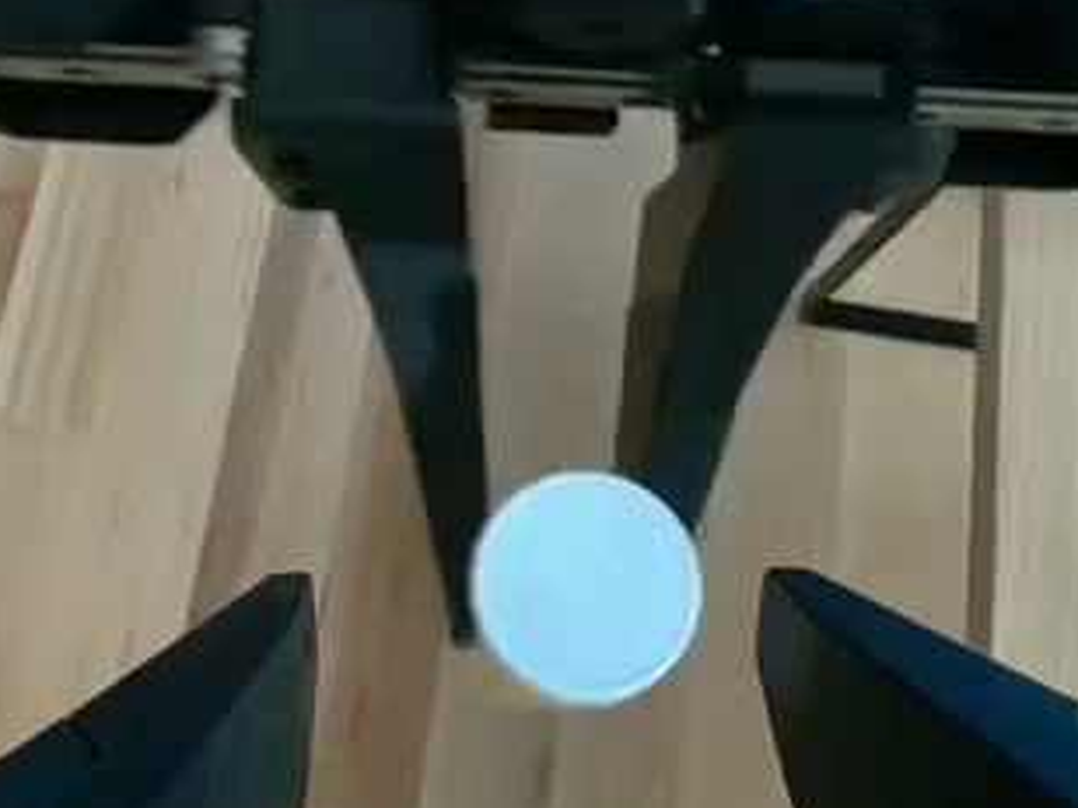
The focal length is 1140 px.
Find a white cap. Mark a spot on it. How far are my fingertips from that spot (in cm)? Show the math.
Where the fingertips would meet: pixel (559, 615), depth ~ 10.9 cm
White cap: pixel (586, 557), depth ~ 13.0 cm
Forward = object depth - fingertip depth = 13.0 - 10.9 = 2.1 cm
Right of the fingertips ~ 0.5 cm
Down from the fingertips ~ -0.3 cm
Distance = sqrt(forward**2 + right**2 + down**2) = sqrt(2.1**2 + 0.5**2 + (-0.3)**2) = 2.2 cm
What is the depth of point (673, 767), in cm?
38.8
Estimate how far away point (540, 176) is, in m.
0.438
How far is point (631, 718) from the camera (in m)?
0.391
